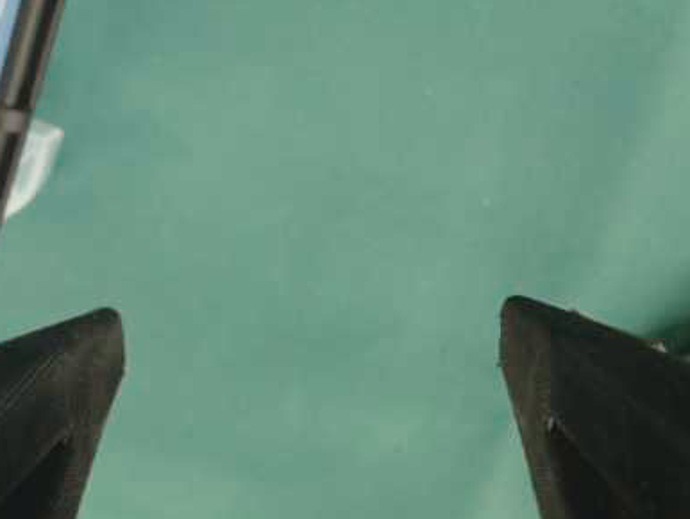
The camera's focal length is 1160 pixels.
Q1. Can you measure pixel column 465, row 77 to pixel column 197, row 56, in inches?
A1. My estimate is 2.8 inches.

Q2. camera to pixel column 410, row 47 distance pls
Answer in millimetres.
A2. Looks like 301 millimetres.

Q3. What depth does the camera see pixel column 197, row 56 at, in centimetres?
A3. Approximately 30.6 centimetres.

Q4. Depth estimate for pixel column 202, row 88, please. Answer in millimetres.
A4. Looks like 309 millimetres.

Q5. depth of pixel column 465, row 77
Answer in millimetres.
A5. 303 millimetres or so.

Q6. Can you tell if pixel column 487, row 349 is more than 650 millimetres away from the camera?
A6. no

